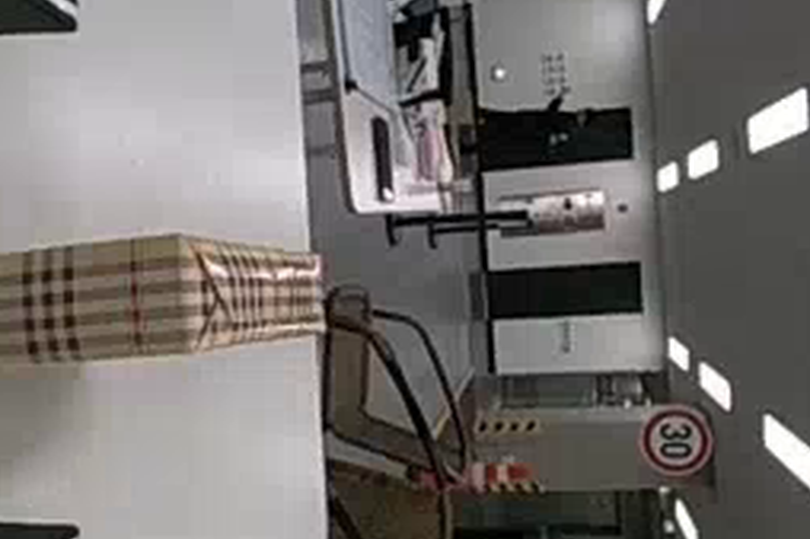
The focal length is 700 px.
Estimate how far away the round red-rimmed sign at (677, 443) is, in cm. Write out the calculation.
Actual size ≈ 47.1 cm
Edges: (677, 406), (677, 476)
Size in pixels = 476 - 406 = 70 px
Depth = focal length × actual size / size in pixels = 700 × 47.1 / 70 = 471.0 cm
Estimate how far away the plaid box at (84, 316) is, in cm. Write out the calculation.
Actual size ≈ 2.9 cm
Edges: (78, 247), (88, 358)
Size in pixels = √((88 - 78)² + (358 - 247)²) = 111 px
Depth = focal length × actual size / size in pixels = 700 × 2.9 / 111 = 18.3 cm
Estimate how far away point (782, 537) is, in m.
5.314
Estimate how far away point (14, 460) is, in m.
0.256
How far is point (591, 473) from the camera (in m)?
7.770
